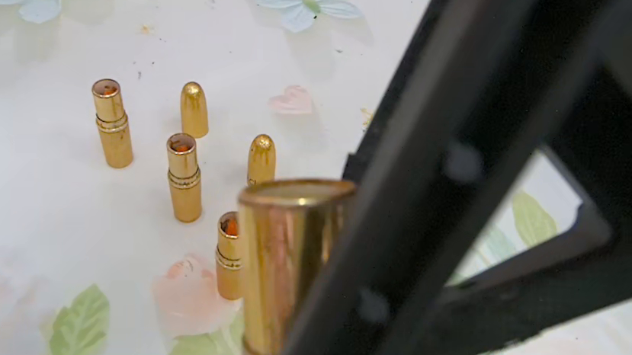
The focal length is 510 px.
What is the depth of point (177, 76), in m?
0.424
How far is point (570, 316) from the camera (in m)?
0.088
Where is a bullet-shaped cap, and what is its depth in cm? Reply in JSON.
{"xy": [195, 103], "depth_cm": 36.4}
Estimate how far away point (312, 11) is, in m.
0.505
